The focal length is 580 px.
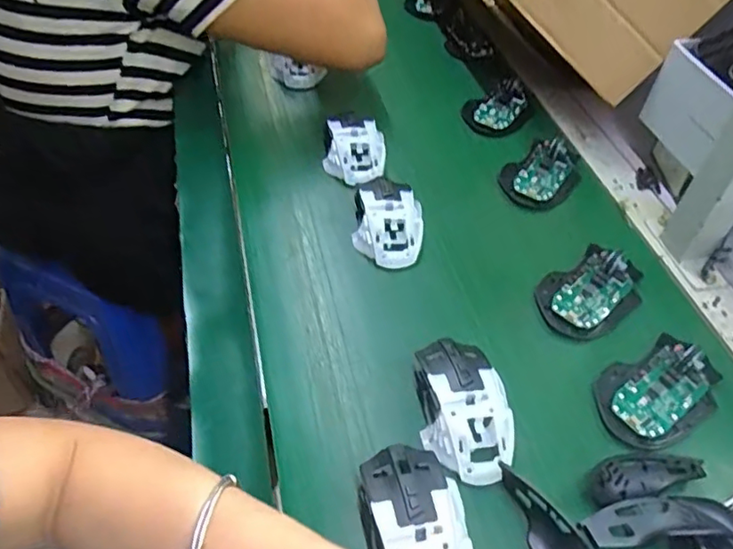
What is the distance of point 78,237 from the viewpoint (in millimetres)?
880

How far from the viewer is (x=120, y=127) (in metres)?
0.71

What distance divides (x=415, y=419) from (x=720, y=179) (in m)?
0.34

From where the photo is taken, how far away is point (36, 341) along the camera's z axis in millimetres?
1081

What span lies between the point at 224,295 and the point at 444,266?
0.20 m

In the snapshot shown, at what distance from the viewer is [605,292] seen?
52.7 centimetres

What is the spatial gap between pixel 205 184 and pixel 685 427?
0.49 metres

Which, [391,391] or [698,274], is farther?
[698,274]

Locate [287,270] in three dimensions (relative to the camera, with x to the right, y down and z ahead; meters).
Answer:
(-0.071, -0.003, 0.532)

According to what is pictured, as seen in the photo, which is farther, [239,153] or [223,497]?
[239,153]

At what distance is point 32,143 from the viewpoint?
0.72m

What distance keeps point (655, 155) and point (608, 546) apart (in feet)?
1.55

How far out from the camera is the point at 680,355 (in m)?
0.47

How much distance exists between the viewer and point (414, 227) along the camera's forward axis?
55.0cm

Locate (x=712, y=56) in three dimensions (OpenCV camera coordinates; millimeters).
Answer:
(365, -230, 618)

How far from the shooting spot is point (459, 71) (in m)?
0.79

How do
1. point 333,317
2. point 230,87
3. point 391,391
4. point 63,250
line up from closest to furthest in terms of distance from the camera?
point 391,391 → point 333,317 → point 230,87 → point 63,250

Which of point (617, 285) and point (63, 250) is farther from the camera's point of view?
point (63, 250)

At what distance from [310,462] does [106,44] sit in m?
0.48

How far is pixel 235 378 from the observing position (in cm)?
44.4

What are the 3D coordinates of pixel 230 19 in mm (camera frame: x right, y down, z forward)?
(-142, -267, 628)

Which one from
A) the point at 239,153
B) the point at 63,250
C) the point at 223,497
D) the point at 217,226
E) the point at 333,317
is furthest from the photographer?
the point at 63,250

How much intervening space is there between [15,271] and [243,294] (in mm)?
613
